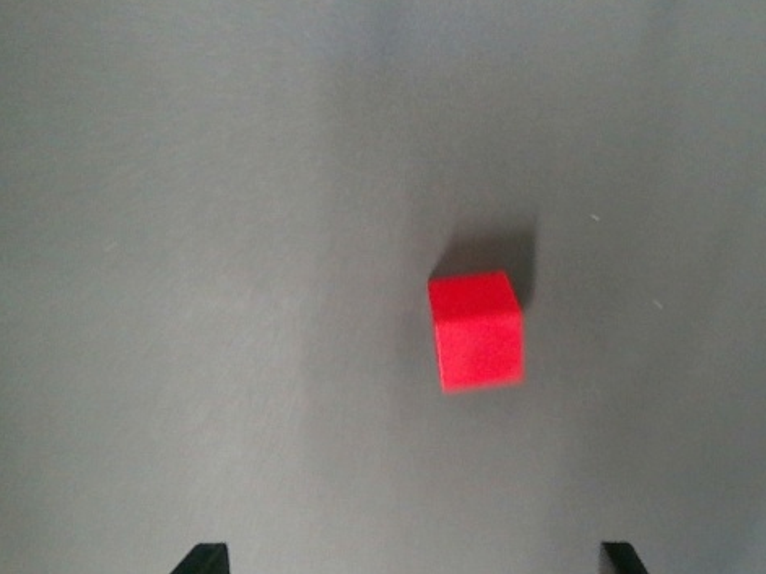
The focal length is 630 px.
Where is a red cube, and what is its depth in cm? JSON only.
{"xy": [477, 316], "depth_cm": 24.6}
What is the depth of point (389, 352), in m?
0.293
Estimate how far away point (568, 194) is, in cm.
26.4
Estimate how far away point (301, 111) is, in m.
0.236
